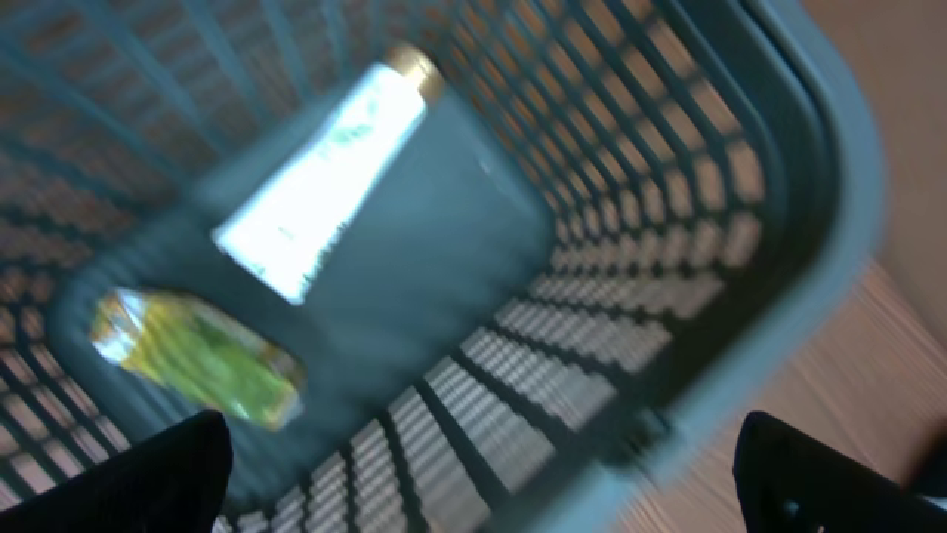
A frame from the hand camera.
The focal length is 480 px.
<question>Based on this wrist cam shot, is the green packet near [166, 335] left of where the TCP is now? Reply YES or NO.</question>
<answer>YES</answer>
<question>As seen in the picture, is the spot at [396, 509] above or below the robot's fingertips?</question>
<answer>In the picture, the spot at [396, 509] is below the robot's fingertips.</answer>
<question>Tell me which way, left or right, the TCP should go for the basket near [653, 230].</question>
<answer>Right.</answer>
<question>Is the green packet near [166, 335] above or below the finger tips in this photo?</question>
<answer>In the photo, the green packet near [166, 335] is above the finger tips.</answer>
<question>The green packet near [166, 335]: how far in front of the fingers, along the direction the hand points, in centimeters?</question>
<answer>19.1 cm more.</answer>
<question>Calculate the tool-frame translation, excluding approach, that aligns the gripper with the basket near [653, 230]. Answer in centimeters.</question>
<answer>Move 10.9 cm right and 3.7 cm down.</answer>
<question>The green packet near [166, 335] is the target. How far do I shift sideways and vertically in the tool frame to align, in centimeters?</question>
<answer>You'd move 20.3 cm left and 10.6 cm down.</answer>
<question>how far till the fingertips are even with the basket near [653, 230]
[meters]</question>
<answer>0.205 m forward.</answer>
